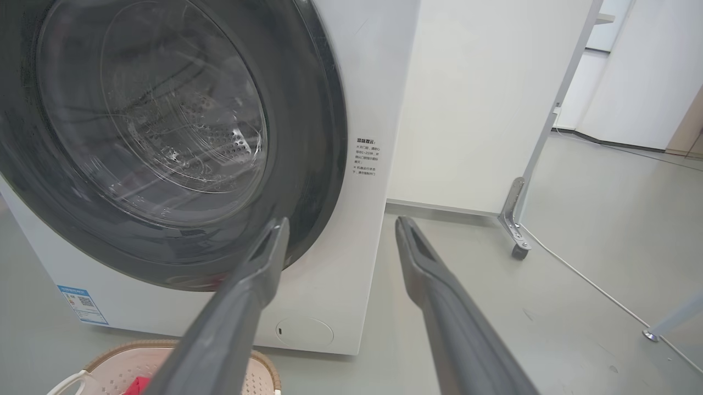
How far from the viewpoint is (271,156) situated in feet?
1.073

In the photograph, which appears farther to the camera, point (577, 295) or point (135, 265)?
point (577, 295)

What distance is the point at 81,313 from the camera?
0.494m

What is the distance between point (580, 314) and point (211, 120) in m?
0.924

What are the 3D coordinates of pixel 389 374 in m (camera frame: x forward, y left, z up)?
(0.519, -0.072, -0.306)

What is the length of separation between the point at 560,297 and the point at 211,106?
92.0 centimetres

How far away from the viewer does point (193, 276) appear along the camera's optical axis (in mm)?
394

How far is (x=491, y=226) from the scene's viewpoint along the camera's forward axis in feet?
3.394

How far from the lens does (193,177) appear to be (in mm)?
388

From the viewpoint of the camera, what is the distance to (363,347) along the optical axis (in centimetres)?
56.8

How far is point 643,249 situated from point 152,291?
1.521 m

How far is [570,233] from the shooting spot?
101.7cm

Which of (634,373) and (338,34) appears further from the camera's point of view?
(634,373)

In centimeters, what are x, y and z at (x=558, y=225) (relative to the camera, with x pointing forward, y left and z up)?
(107.3, -83.8, -2.9)

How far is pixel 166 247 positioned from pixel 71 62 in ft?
0.828

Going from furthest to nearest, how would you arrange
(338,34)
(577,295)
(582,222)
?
1. (582,222)
2. (577,295)
3. (338,34)

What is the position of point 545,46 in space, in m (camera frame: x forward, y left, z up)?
(0.705, -0.523, 0.466)

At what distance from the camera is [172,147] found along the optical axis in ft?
1.220

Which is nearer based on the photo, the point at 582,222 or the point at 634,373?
the point at 634,373

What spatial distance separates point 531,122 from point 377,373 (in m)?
0.835

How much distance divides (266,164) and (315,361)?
16.03 inches

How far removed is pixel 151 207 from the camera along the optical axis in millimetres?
380

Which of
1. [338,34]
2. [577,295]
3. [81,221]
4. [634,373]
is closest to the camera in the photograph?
[338,34]
